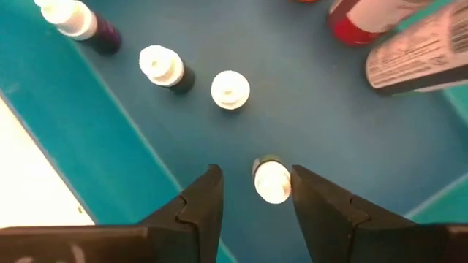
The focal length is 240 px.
### After rotating the photo 90 degrees clockwise, is the white cap at (229, 85) lower or higher than the pink-labelled bottle at (361, 18)?
higher

### If a marble started at the pink-labelled bottle at (361, 18) and rolled straight toward the right edge of the photo, would it cross the photo's centre line?
no

### A graduated filter darkens the photo progressively toward its bottom edge. Which of the white cap at (229, 85) or the pink-labelled bottle at (361, 18) gets darkened more?
the white cap

